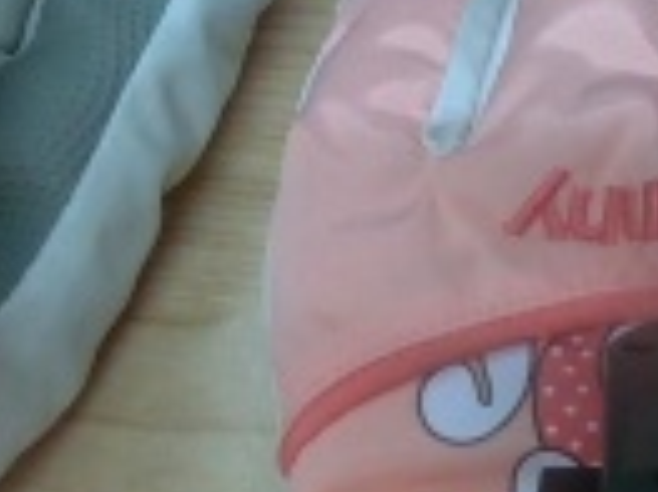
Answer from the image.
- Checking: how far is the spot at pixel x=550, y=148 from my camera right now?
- 110 mm from the camera.
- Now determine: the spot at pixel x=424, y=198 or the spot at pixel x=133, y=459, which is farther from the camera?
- The spot at pixel x=133, y=459 is the more distant one.
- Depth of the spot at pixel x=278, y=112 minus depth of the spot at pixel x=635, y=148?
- It's 68 mm deeper.
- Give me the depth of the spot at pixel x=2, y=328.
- 144 mm or so.
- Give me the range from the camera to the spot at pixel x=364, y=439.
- The spot at pixel x=364, y=439 sits about 103 mm away.
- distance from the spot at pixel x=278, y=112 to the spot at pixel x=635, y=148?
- The distance is about 78 mm.
